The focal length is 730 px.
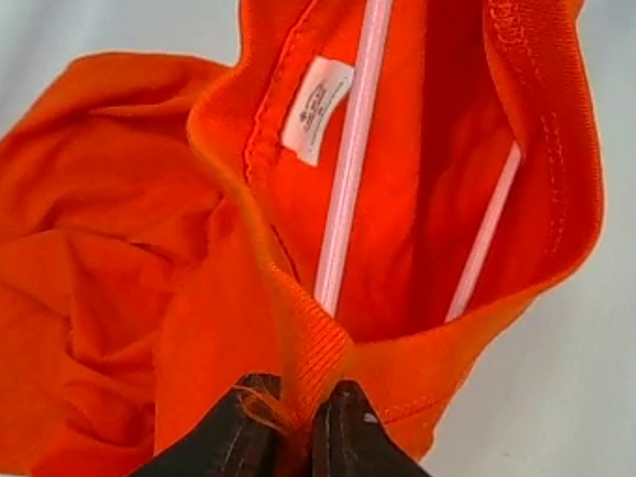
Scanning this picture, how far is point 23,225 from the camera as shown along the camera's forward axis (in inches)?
16.61

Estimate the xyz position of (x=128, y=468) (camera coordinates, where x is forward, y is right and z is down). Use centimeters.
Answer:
(39.0, -10.4, 12.6)

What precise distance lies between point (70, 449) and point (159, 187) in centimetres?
15.7

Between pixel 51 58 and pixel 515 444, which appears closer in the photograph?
pixel 515 444

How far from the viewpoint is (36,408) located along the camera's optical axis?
1.300 ft

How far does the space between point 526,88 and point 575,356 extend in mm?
296

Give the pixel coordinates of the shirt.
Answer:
(403,206)

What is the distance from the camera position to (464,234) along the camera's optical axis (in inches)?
7.73

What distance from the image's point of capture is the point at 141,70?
18.01 inches

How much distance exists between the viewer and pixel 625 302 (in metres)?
0.455

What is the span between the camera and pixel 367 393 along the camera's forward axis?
138 millimetres

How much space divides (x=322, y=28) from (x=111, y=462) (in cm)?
29.4

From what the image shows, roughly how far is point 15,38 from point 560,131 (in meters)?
0.402

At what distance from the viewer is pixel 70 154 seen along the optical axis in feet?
1.440

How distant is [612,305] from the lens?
17.88 inches

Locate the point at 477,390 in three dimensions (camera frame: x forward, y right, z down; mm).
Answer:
(429, 95, 90)

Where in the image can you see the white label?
(318, 107)

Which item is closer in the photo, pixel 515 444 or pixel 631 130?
pixel 515 444

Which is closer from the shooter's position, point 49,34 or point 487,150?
point 487,150
